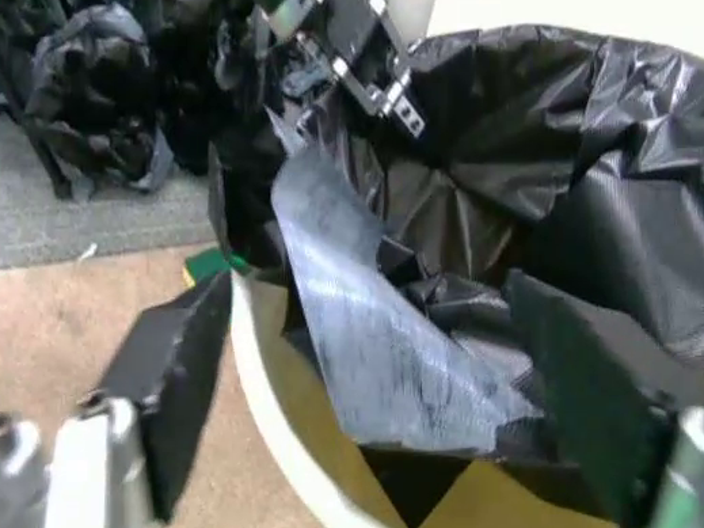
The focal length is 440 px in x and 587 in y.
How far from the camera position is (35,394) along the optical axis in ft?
1.681

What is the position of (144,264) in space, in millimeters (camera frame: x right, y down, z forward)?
(-335, 0, 687)

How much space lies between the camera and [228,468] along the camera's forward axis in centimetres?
52.5

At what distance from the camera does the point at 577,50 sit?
0.276 meters

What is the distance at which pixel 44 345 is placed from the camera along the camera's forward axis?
0.554m

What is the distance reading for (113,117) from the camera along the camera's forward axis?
0.733 meters

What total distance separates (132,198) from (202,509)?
470 mm

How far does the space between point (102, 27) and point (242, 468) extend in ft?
1.862

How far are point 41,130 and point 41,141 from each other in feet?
0.077

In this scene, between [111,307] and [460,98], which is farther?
[111,307]

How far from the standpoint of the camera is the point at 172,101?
0.793 m

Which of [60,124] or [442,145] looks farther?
[60,124]

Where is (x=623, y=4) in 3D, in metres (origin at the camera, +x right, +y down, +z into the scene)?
(0.282, -0.202, 0.484)

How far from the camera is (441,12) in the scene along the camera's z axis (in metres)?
0.732

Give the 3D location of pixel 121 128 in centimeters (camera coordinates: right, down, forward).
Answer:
(-40.1, -17.7, 74.2)

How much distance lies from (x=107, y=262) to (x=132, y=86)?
0.787ft

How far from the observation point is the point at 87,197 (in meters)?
0.737

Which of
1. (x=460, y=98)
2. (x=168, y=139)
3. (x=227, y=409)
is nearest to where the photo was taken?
(x=460, y=98)

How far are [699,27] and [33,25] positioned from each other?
0.885 meters

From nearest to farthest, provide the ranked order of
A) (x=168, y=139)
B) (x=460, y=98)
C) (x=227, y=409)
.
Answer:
(x=460, y=98), (x=227, y=409), (x=168, y=139)

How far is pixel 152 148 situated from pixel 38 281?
0.255 m

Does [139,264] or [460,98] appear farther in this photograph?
[139,264]

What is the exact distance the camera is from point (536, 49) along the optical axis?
0.927 feet
